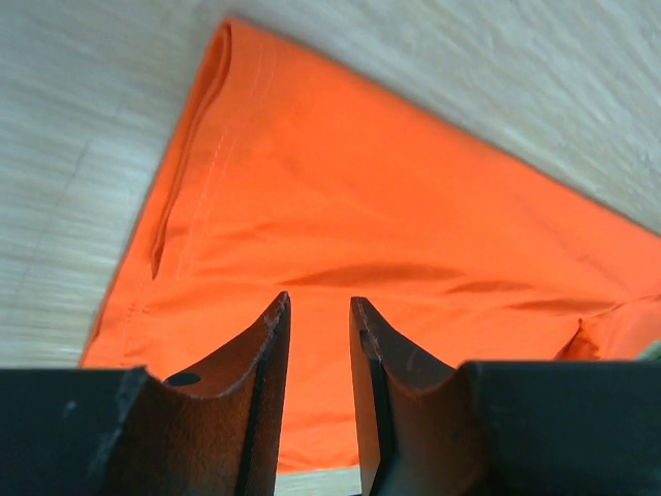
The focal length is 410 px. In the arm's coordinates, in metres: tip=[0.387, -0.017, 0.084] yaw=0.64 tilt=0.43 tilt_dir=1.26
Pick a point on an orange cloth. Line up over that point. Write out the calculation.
Orange cloth: at (306, 183)
Going straight down, the gripper lands at: (273, 207)
Gap right in the image ≈ 0.018 m
Gap up in the image ≈ 0.010 m
Image right, in the arm's axes = (cos(yaw), sin(yaw)) = (cos(0.64), sin(0.64)) = (0.802, 0.597)
Image up, in the arm's axes = (-sin(yaw), cos(yaw)) = (-0.597, 0.802)
Move = gap right × image right + gap up × image up = 0.018 × (0.802, 0.597) + 0.010 × (-0.597, 0.802) = (0.008, 0.019) m
Goal = tip + move = (0.387, -0.017) + (0.008, 0.019) = (0.395, 0.002) m
Length of the move = √(0.008² + 0.019²) = 0.021 m
Lined up to begin with (within 0.02 m)? 0.021 ≥ 0.02, so no
